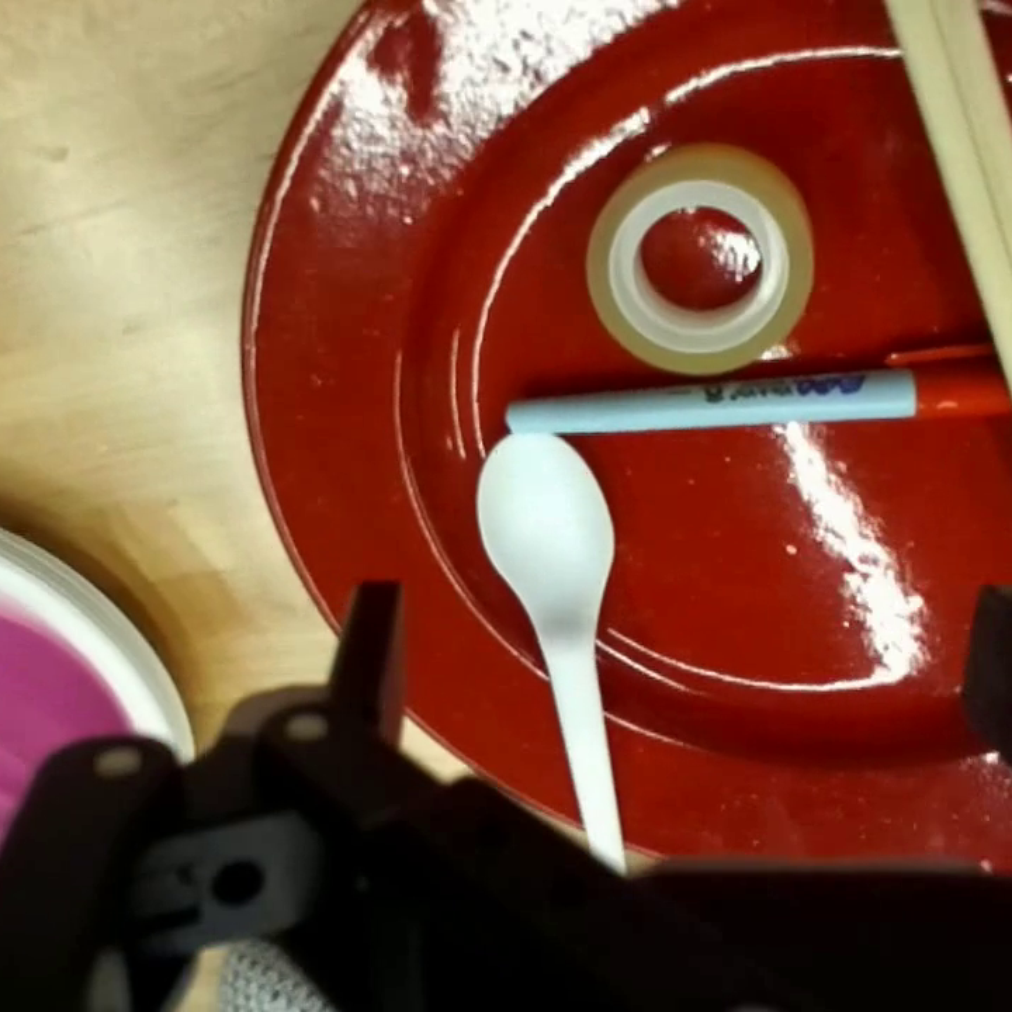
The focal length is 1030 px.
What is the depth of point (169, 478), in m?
0.292
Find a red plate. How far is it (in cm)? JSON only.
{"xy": [813, 539], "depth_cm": 24.8}
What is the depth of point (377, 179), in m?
0.212
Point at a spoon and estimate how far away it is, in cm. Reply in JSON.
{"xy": [544, 510], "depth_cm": 25.6}
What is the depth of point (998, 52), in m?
0.189
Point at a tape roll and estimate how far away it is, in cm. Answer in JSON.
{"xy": [700, 342], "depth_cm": 22.2}
